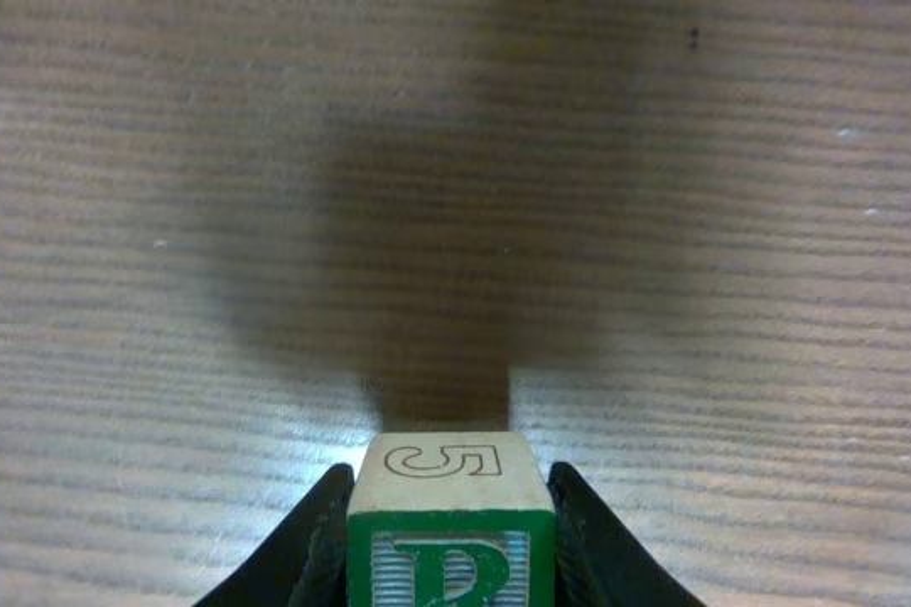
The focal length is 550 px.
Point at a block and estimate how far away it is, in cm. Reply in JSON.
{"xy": [449, 511], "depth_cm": 7.4}
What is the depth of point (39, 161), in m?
0.111
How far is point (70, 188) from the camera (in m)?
0.112
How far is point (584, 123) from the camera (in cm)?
11.2
